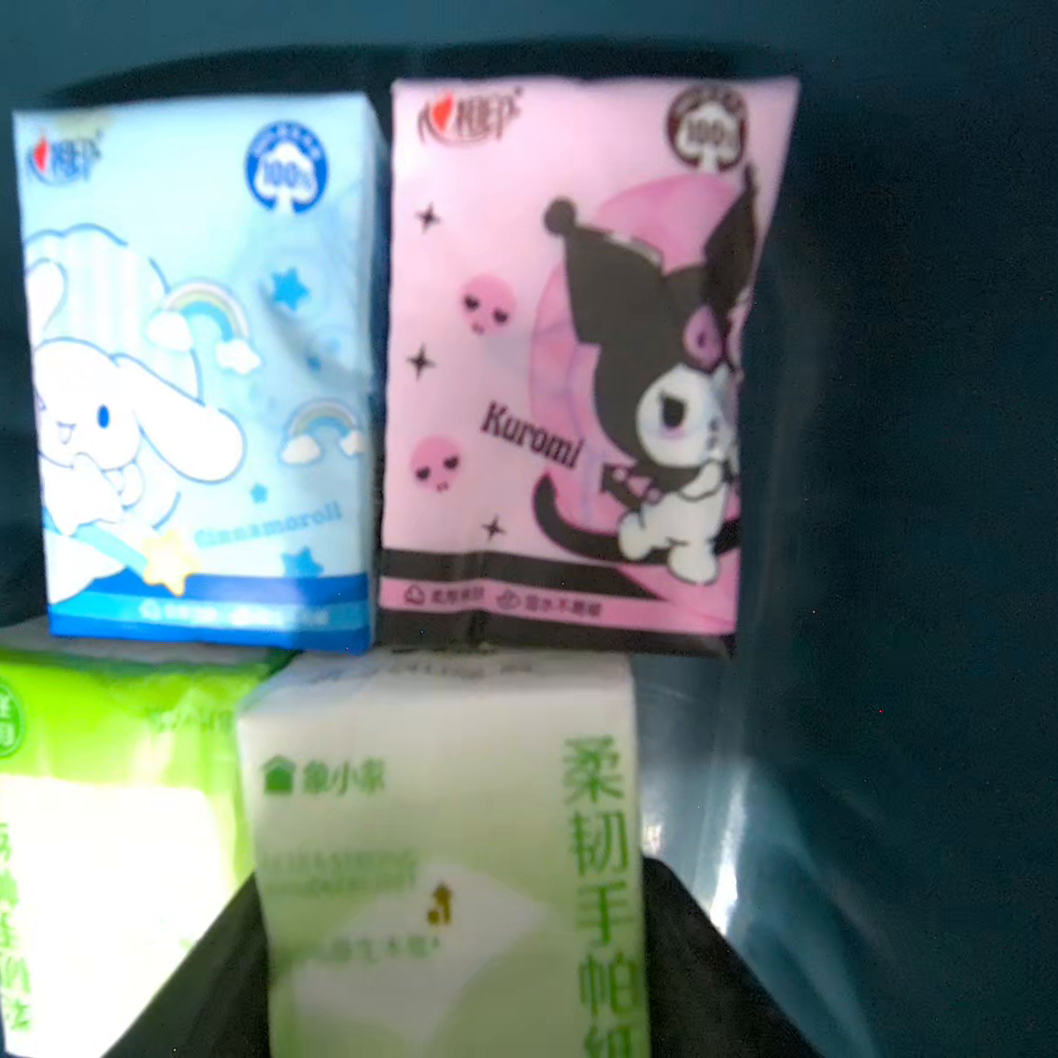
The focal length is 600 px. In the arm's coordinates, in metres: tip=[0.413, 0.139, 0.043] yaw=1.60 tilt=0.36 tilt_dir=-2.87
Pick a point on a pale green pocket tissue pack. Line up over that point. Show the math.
Pale green pocket tissue pack: pixel (441, 804)
Spot straight below the gripper: (456, 882)
Offset right in the picture ≈ 0.000 m
Offset up in the picture ≈ 0.025 m
Picture right, in the arm's axes = (cos(yaw), sin(yaw)) = (cos(1.60), sin(1.60)) = (-0.029, 1.000)
Picture up, in the arm's axes = (-sin(yaw), cos(yaw)) = (-1.000, -0.029)
Move = offset right × picture right + offset up × picture up = 0.000 × (-0.029, 1.000) + 0.025 × (-1.000, -0.029) = (-0.025, -0.001) m
New position = tip + move = (0.413, 0.139) + (-0.025, -0.001) = (0.388, 0.138) m
Distance to move = √((-0.025)² + (-0.001)²) = 0.025 m
Lined up before moving (within 0.02 m)? 0.025 ≥ 0.02, so no
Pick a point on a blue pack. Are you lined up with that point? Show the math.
Blue pack: pixel (203, 368)
Spot straight below the gripper: (456, 882)
Offset right in the picture ≈ -0.037 m
Offset up in the picture ≈ 0.075 m
Picture right, in the arm's axes = (cos(yaw), sin(yaw)) = (cos(1.60), sin(1.60)) = (-0.029, 1.000)
Picture up, in the arm's axes = (-sin(yaw), cos(yaw)) = (-1.000, -0.029)
Move = offset right × picture right + offset up × picture up = -0.037 × (-0.029, 1.000) + 0.075 × (-1.000, -0.029) = (-0.074, -0.039) m
New position = tip + move = (0.413, 0.139) + (-0.074, -0.039) = (0.339, 0.100) m
Distance to move = √((-0.074)² + (-0.039)²) = 0.084 m
Lined up (within 0.02 m)? 0.084 ≥ 0.02, so no
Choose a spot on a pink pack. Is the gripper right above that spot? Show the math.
Pink pack: pixel (569, 368)
Spot straight below the gripper: (456, 882)
Offset right in the picture ≈ 0.015 m
Offset up in the picture ≈ 0.075 m
Picture right, in the arm's axes = (cos(yaw), sin(yaw)) = (cos(1.60), sin(1.60)) = (-0.029, 1.000)
Picture up, in the arm's axes = (-sin(yaw), cos(yaw)) = (-1.000, -0.029)
Move = offset right × picture right + offset up × picture up = 0.015 × (-0.029, 1.000) + 0.075 × (-1.000, -0.029) = (-0.075, 0.013) m
New position = tip + move = (0.413, 0.139) + (-0.075, 0.013) = (0.338, 0.152) m
Distance to move = √((-0.075)² + 0.013²) = 0.076 m
Lined up (within 0.02 m)? 0.076 ≥ 0.02, so no
